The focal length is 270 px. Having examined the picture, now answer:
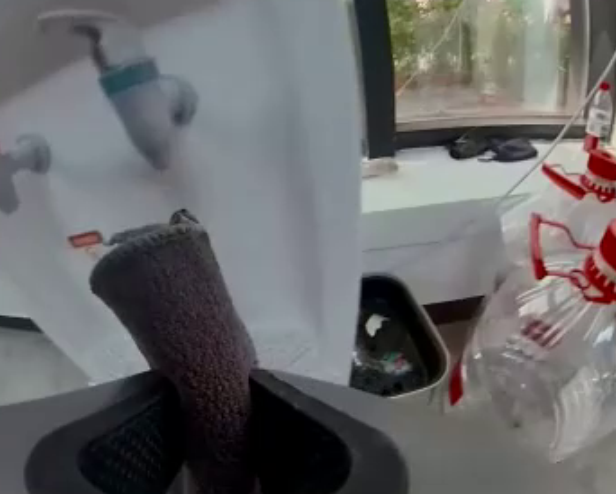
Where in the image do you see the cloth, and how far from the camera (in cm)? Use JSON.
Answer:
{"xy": [186, 347], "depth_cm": 8.0}

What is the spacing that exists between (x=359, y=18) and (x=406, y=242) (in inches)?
19.63

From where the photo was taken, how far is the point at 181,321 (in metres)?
0.080

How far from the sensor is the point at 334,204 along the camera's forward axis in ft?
0.507

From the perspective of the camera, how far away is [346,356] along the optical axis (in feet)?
0.804

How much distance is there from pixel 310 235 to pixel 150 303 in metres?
0.107

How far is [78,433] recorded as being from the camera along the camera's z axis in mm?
43

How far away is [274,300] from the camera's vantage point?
0.709 feet

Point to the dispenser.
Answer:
(256, 40)

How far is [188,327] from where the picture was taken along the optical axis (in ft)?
0.265

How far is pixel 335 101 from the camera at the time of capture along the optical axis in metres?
0.122

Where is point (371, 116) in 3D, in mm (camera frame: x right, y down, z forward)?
(169, -316, 657)

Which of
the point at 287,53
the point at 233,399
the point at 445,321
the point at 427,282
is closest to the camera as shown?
the point at 233,399

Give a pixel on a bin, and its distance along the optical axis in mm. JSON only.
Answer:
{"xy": [393, 334], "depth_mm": 557}

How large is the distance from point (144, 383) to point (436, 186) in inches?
24.90

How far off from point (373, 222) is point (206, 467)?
50.9 centimetres

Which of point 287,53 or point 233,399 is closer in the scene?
point 233,399

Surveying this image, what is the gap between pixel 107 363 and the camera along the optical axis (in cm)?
22.8

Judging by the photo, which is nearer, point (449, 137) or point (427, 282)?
point (427, 282)

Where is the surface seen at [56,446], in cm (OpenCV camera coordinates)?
(-5.2, 4.8, 3.6)
